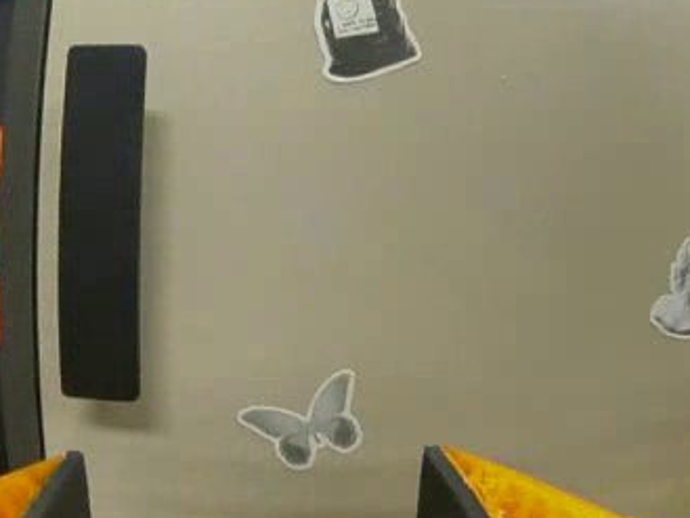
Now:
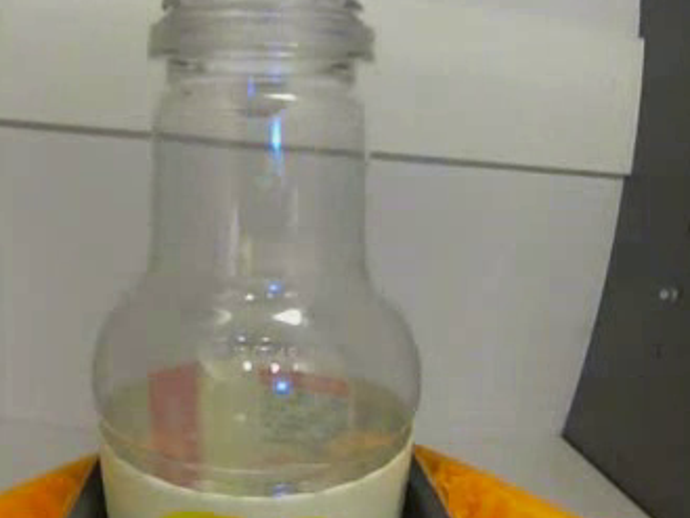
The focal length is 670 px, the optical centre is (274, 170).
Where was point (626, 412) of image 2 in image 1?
hidden
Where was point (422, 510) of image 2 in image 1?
on the gripper
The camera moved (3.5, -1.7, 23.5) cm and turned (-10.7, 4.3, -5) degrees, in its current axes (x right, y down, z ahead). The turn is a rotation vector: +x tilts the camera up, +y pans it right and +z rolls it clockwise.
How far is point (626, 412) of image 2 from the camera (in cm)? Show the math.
Same point in image 1: hidden, so can't triangulate
Estimated depth: about 25.6 cm
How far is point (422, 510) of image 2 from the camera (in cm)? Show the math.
Same point in image 1: it moves with the camera, so can't triangulate
Estimated depth: about 11.5 cm
